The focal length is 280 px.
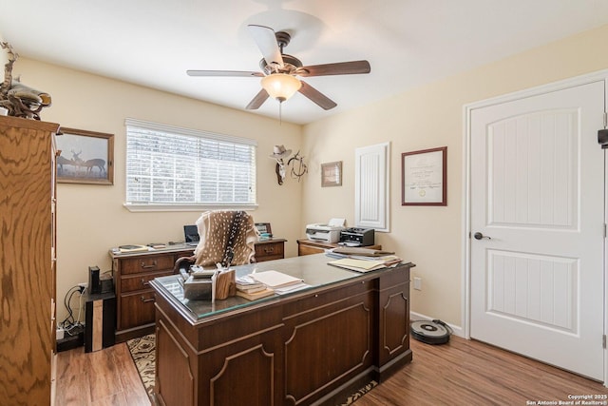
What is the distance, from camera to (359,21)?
1979 millimetres

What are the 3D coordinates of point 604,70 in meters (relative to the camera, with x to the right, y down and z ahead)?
(2.19, -0.96, 2.01)

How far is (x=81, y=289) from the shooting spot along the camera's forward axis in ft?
8.98

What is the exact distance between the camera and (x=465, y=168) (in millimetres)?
2730

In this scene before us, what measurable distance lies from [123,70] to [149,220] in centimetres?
158

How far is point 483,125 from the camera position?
2.61 metres

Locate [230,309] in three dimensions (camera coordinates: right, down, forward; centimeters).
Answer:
(-33, 48, 124)

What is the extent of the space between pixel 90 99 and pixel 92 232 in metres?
1.36

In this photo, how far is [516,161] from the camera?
2414 millimetres

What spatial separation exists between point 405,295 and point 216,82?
2827mm

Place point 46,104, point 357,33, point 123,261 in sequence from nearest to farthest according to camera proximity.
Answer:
point 46,104, point 357,33, point 123,261

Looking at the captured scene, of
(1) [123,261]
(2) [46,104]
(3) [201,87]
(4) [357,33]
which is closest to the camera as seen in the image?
(2) [46,104]

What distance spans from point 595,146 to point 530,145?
1.26ft

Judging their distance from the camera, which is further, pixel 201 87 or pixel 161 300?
pixel 201 87

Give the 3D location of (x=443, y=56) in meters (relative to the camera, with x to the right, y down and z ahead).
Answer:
(1.24, -1.30, 2.46)

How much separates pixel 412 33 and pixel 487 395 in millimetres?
2666

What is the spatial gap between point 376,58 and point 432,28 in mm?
533

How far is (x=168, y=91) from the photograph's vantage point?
3.29 meters

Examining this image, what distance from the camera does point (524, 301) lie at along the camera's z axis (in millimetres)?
2377

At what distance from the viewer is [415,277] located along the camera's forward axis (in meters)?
3.12

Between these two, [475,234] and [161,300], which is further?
[475,234]

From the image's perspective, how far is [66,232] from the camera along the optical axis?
106 inches
